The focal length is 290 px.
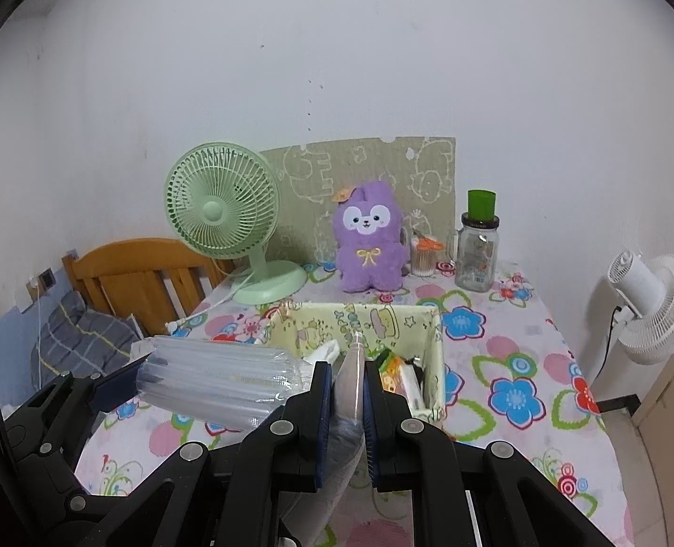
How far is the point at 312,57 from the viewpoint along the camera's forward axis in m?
0.485

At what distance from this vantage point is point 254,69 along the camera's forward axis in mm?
512

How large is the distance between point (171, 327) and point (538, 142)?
0.847 metres

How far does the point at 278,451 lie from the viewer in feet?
0.218

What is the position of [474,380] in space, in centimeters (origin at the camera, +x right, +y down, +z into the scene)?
(17.5, 13.5, 32.3)

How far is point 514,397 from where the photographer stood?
0.285 metres

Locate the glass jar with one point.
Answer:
(479,252)

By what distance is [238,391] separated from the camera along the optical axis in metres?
0.124

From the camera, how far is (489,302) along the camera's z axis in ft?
1.540

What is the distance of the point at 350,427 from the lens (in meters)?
0.098

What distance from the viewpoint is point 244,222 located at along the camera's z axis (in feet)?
1.488

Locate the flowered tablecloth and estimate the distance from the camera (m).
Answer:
[512,351], 0.354 m

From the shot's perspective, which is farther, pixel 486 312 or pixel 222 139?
pixel 222 139

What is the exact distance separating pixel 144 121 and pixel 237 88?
314 mm

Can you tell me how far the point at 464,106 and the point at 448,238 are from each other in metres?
0.294

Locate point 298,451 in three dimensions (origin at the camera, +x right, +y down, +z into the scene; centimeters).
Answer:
(-1.1, 4.8, 6.8)

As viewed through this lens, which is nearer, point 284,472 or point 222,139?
point 284,472

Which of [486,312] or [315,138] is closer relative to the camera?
[486,312]

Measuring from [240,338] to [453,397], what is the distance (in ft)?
1.135
